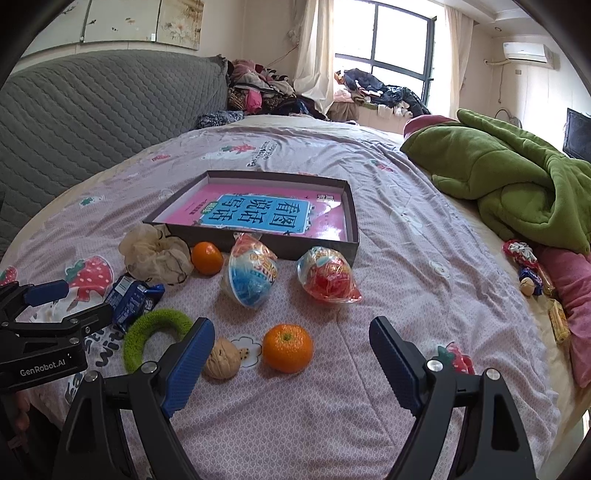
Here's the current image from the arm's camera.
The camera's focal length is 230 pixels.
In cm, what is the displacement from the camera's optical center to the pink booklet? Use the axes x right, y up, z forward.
(-5.4, 6.9, 35.1)
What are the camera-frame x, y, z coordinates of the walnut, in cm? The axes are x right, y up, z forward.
(-5.2, -7.4, 15.3)
